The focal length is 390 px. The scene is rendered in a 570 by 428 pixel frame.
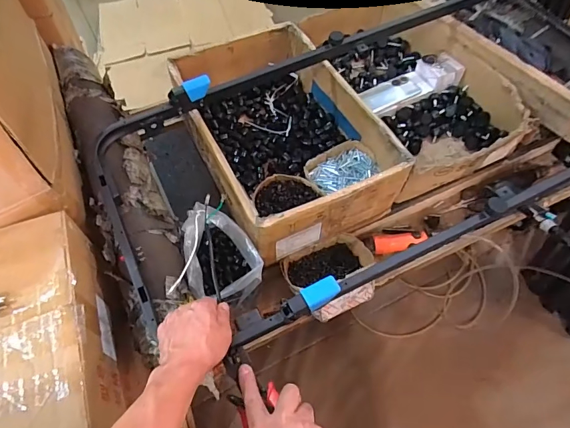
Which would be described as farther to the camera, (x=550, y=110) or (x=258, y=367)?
(x=258, y=367)

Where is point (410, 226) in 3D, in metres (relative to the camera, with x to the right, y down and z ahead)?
(0.296, 0.030, 0.969)

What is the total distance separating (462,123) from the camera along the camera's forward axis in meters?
1.053

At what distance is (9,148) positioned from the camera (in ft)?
1.706

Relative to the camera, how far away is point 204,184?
982 millimetres

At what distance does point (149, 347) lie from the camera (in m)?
0.584

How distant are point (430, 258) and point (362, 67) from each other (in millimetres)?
608

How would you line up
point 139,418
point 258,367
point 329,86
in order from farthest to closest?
point 258,367, point 329,86, point 139,418

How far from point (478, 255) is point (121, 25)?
2.256 m

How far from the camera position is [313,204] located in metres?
0.728

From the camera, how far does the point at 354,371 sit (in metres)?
1.400

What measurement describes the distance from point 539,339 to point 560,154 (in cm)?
72.8

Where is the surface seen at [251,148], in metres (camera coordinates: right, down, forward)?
(-0.087, -0.168, 1.003)

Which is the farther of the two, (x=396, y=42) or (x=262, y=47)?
(x=396, y=42)

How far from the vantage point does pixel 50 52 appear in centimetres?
91.2

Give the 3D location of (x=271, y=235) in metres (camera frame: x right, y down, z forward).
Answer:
(-0.026, 0.039, 0.726)

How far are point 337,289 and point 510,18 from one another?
0.899 metres

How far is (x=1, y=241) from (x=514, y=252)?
1820mm

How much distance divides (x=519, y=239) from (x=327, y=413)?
43.07 inches

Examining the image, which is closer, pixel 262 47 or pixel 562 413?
pixel 262 47

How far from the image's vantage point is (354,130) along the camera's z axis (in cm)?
95.2

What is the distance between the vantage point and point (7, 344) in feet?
1.636

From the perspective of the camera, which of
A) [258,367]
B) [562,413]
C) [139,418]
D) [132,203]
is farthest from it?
[562,413]
